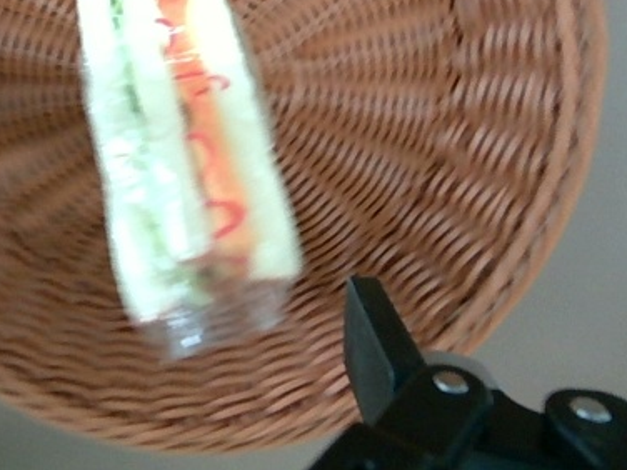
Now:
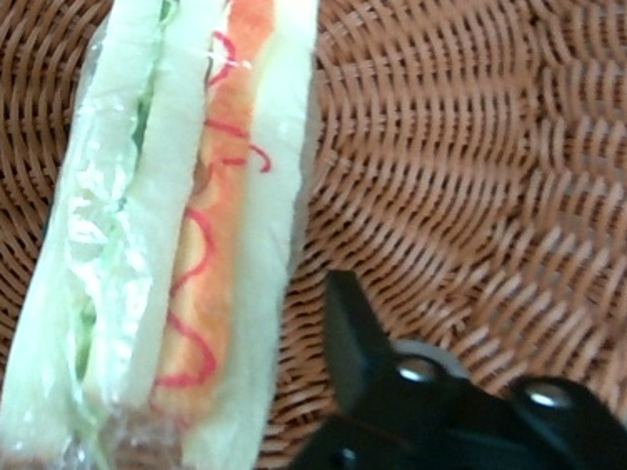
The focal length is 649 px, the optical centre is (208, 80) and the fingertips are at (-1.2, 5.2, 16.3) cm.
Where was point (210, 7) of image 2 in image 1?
[145, 5]
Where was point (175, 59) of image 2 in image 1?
[137, 50]
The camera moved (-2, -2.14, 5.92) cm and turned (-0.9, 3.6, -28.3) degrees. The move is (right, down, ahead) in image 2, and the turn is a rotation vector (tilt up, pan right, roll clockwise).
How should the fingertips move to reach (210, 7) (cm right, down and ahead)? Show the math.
In image 1: (145, 5)
Lens distortion: small
Without the rotation = (145, 5) rotated by (0.9, -3.6, 28.3) degrees = (151, -36)
Shift in x = 151 − 210 = -59 px
Pixels from centre = 151 − 208 = -57 px
Depth = (focal length × move right − pixels from centre × move ahead) / shift = (649 × (-2) − (-57) × 5.92) / (-59) = (-1298 − (-337.44)) / (-59) = -960.56 / (-59) = 16.3 cm
Right of the camera = (x − centre x) × depth / focal length = (210 − 208) × 16.3 / 649 = 0.1 cm
Down from the camera = (y − centre y) × depth / focal length = (7 − 80) × 16.3 / 649 = -1.8 cm
Offset = (right, down, depth) − fingertips = (0.1, -1.8, 16.3) − (-1.2, 5.2, 16.3) = (1.3, -7.0, 0.0) cm
Between the fingers? no
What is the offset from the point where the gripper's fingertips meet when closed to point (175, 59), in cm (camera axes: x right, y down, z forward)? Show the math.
In image 1: (137, 50)
Lens distortion: small
Without the rotation = (137, 50) rotated by (0.9, -3.6, 28.3) degrees = (122, 0)
Shift in y = 0 − 59 = -59 px
Pixels from centre = 0 − 80 = -80 px
Depth = (focal length × move down − pixels from centre × move ahead) / shift = (649 × (-2.14) − (-80) × 5.92) / (-59) = (-1388.86 − (-473.6)) / (-59) = -915.26 / (-59) = 15.5 cm
Right of the camera = (x − centre x) × depth / focal length = (175 − 208) × 15.5 / 649 = -0.8 cm
Down from the camera = (y − centre y) × depth / focal length = (59 − 80) × 15.5 / 649 = -0.5 cm
Offset = (right, down, depth) − fingertips = (-0.8, -0.5, 15.5) − (-1.2, 5.2, 16.3) = (0.4, -5.7, -0.8) cm
Between the fingers? no
